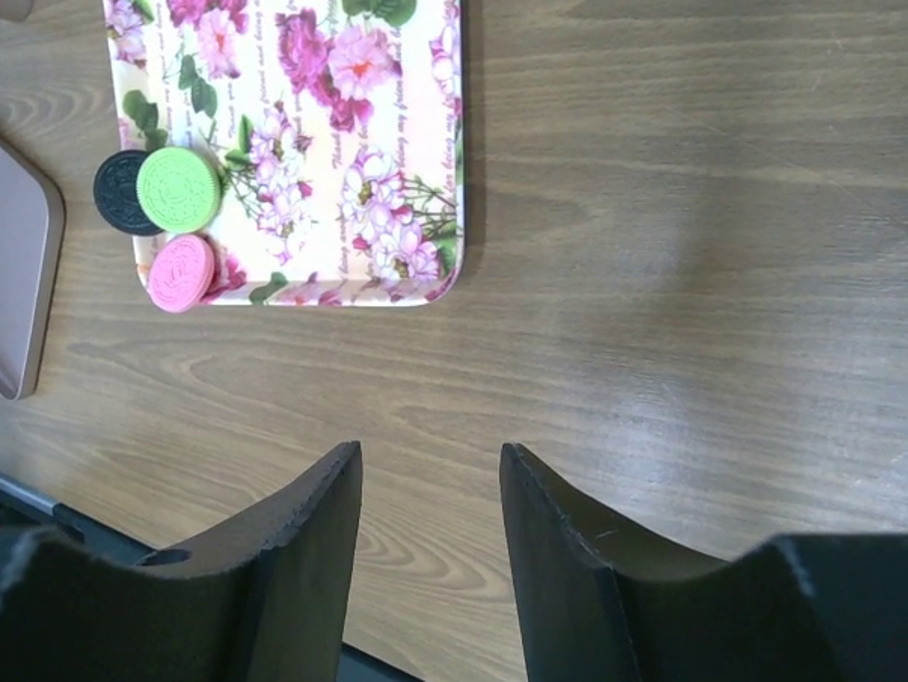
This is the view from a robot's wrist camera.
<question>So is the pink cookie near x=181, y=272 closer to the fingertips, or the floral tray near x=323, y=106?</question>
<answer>the floral tray</answer>
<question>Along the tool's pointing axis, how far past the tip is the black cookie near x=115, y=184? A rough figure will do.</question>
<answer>20 centimeters</answer>
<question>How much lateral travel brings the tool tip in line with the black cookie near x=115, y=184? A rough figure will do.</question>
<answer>17 centimeters to the left</answer>
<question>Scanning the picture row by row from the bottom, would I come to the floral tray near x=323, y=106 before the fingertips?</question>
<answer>no</answer>
